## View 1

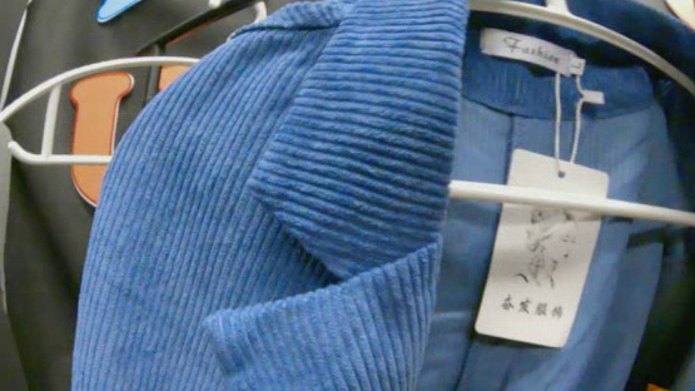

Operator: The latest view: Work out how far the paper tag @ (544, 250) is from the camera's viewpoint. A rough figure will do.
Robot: 154 mm
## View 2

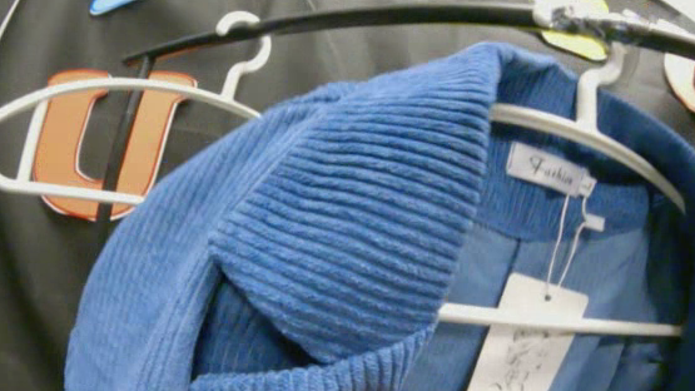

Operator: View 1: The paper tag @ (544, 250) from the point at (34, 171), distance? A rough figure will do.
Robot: 840 mm
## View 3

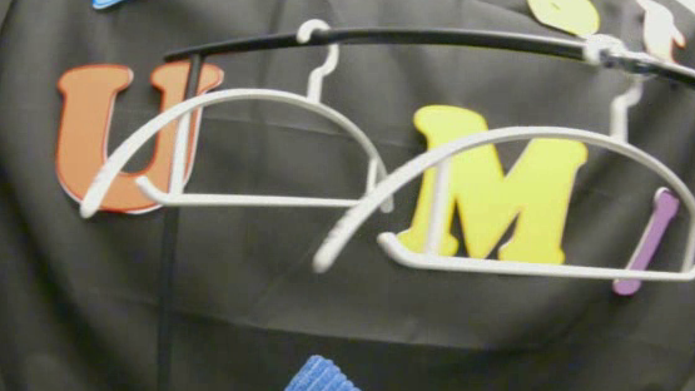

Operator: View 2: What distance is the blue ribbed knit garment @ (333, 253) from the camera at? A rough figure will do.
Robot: 95 mm
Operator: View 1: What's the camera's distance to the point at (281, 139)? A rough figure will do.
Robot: 117 mm
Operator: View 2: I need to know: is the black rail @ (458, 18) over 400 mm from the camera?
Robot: no
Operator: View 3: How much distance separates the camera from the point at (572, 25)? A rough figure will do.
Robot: 682 mm
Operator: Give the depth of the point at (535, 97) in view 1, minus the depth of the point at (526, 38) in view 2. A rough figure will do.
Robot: -483 mm
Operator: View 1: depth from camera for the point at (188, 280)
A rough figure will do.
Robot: 123 mm
